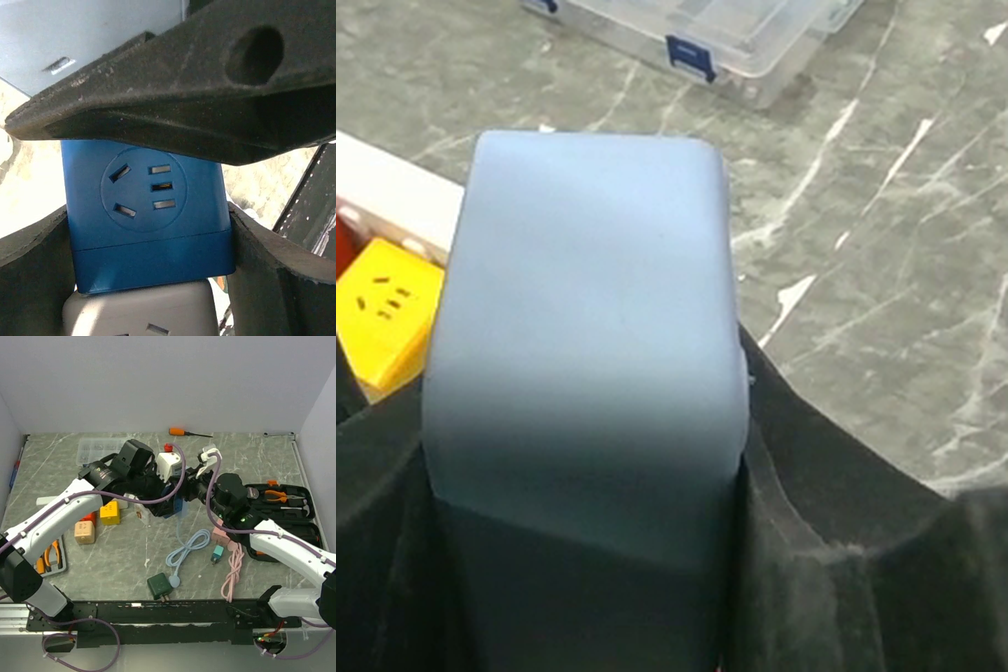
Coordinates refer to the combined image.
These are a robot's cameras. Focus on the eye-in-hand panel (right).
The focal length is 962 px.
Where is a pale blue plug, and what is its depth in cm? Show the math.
Pixel: (582, 308)
Opposite edges: (423, 439), (745, 439)
Apparent size = 745 - 423 = 322 px
Physical size ≈ 3.0 cm
Depth = focal length × physical size / apparent size = 962 × 3.0 / 322 = 9.0 cm
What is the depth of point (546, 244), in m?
0.102
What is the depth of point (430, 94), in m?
0.579
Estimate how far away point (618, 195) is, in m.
0.106
